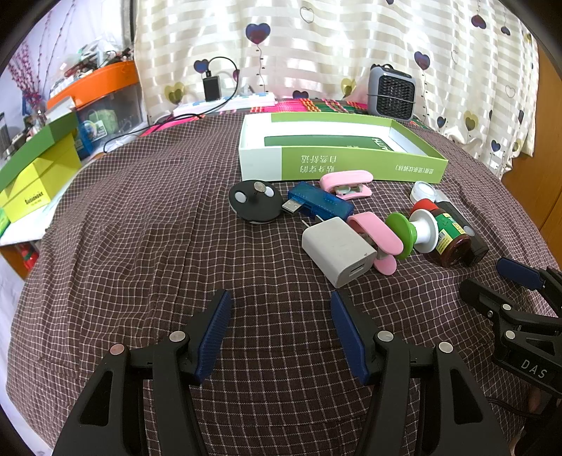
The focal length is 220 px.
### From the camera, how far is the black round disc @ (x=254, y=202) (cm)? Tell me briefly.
Roughly 16.3 cm.

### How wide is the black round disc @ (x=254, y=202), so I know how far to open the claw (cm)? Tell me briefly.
Probably around 4.3 cm.

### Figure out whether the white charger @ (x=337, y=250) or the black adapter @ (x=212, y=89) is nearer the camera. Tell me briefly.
Closer: the white charger

